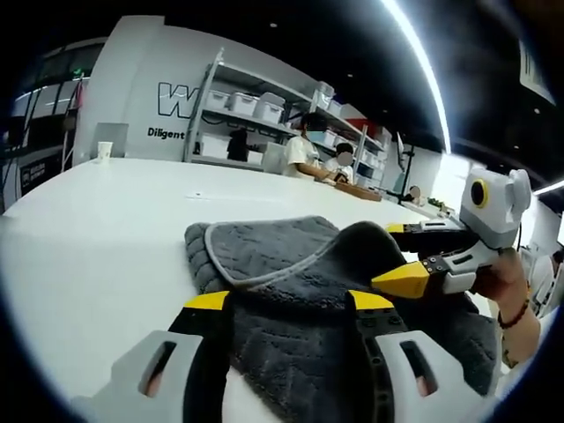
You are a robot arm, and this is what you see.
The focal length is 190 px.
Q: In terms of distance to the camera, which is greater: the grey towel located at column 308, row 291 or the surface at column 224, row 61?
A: The surface at column 224, row 61 lies farther out.
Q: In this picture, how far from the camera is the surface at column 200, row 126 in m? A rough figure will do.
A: 2.2 meters, roughly.
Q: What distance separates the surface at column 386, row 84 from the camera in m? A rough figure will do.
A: It's about 2.4 meters away.
